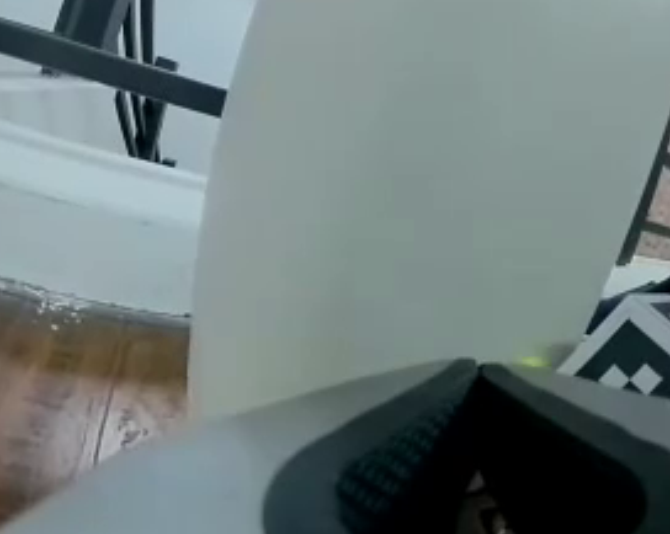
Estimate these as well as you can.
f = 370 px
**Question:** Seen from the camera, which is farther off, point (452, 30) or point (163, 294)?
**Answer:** Probably point (163, 294).

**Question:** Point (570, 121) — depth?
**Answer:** It's 0.116 meters away.

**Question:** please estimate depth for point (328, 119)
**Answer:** About 0.110 meters.

